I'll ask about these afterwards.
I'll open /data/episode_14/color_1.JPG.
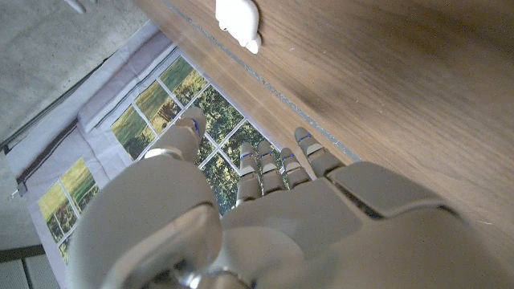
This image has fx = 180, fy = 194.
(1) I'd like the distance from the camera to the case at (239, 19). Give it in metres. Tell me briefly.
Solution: Approximately 0.190 meters.
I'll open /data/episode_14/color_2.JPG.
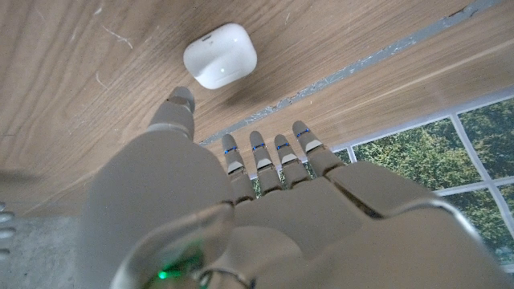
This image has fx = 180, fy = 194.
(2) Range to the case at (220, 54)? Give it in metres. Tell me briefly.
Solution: Estimated at 0.143 meters.
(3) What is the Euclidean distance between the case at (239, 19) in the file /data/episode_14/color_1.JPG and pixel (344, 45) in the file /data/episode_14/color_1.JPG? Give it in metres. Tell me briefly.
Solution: Around 0.111 meters, point to point.
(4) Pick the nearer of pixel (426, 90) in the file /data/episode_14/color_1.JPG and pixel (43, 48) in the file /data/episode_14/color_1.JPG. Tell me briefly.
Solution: Going with pixel (426, 90) in the file /data/episode_14/color_1.JPG.
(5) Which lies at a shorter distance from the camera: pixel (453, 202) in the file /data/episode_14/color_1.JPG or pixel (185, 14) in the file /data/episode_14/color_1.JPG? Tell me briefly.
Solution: Closer: pixel (453, 202) in the file /data/episode_14/color_1.JPG
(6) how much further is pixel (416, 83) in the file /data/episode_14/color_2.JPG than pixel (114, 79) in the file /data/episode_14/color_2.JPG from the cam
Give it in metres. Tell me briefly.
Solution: 0.095 meters, approximately.
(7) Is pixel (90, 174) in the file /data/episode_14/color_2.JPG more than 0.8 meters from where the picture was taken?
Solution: Nope.
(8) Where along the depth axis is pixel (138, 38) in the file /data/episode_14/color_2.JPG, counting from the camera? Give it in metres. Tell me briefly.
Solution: Roughly 0.139 meters.
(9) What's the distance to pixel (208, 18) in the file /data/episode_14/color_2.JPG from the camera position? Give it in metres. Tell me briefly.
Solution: Around 0.136 meters.
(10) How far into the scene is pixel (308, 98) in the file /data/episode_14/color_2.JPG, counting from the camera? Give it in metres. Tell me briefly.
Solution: Maybe 0.249 meters.
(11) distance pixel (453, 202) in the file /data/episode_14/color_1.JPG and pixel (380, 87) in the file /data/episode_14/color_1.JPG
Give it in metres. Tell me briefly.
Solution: I'd say 0.130 meters.
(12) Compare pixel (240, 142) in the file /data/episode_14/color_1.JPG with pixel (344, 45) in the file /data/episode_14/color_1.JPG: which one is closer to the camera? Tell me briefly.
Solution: pixel (344, 45) in the file /data/episode_14/color_1.JPG
